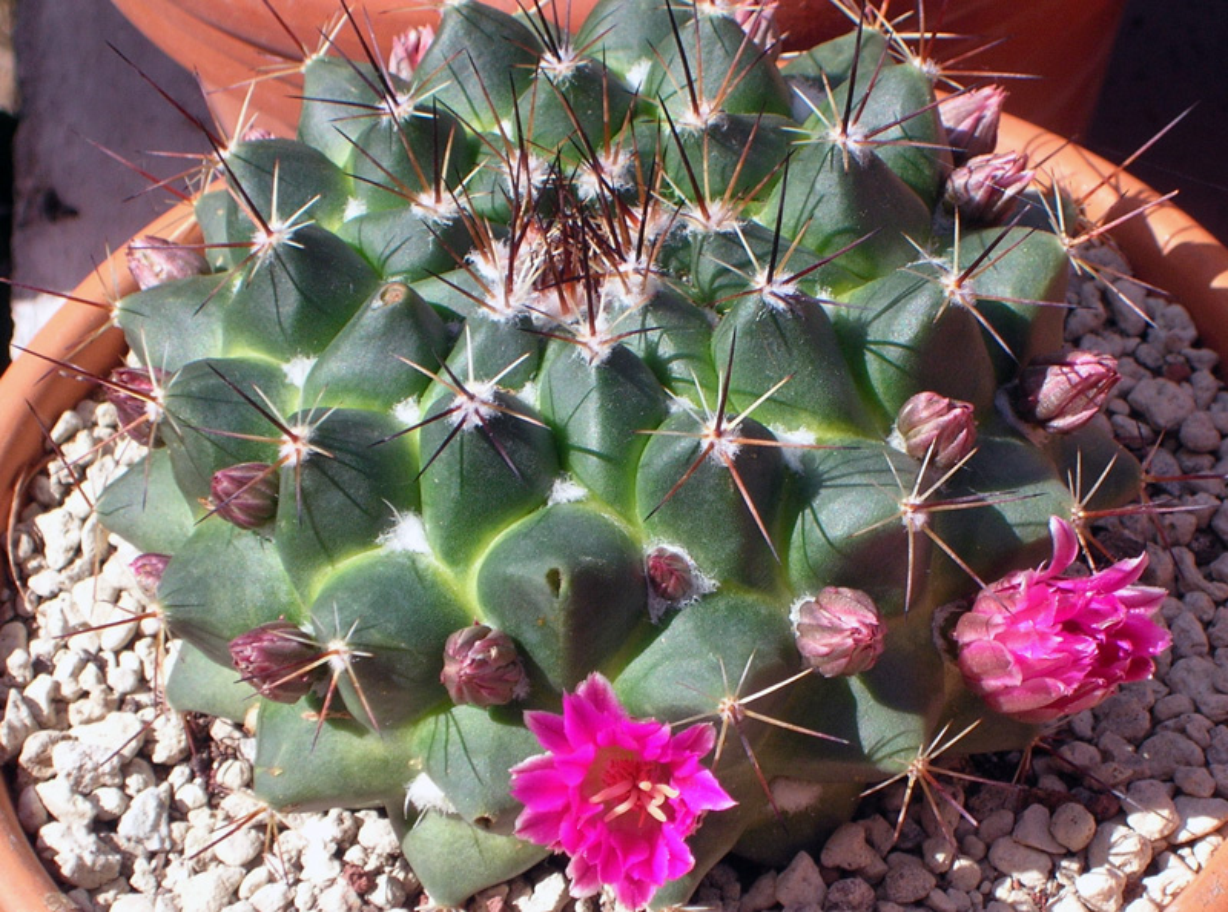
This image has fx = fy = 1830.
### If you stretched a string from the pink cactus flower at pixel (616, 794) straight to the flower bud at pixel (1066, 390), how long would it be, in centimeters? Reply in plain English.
The vector from the pink cactus flower at pixel (616, 794) to the flower bud at pixel (1066, 390) has a length of 6.4 centimeters.

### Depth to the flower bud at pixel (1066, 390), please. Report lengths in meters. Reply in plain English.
Seen from the camera, the flower bud at pixel (1066, 390) lies at a depth of 0.189 meters.

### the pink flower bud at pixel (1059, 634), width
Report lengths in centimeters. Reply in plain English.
For the pink flower bud at pixel (1059, 634), the width is 1.8 centimeters.

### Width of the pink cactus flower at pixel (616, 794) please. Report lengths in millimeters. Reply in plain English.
A gripper closing on the pink cactus flower at pixel (616, 794) needs an opening of about 19 millimeters.

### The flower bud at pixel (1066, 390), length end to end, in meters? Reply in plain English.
Judging from the image, the flower bud at pixel (1066, 390) is about 0.011 meters long.

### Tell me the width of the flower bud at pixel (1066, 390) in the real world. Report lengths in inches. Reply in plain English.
The physical width of the flower bud at pixel (1066, 390) comes out to 0.3 inches.

